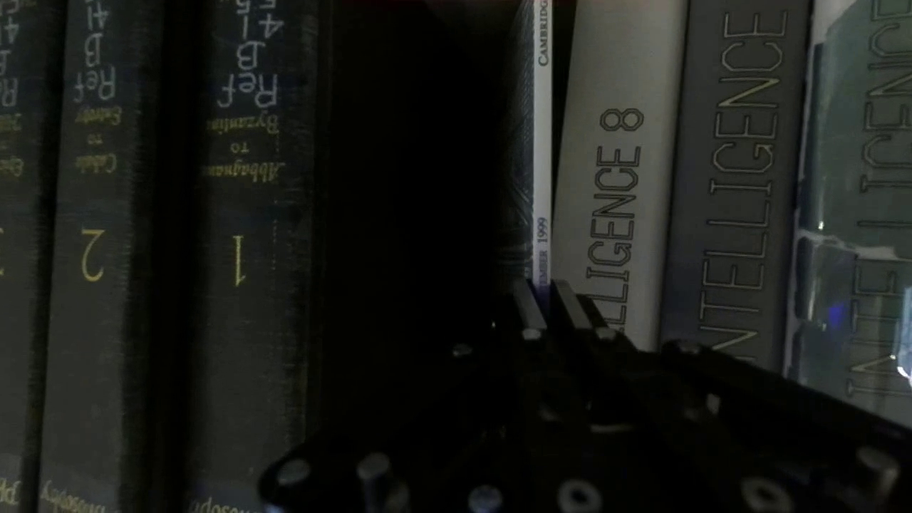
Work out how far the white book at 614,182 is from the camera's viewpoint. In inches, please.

approx. 7.1 inches

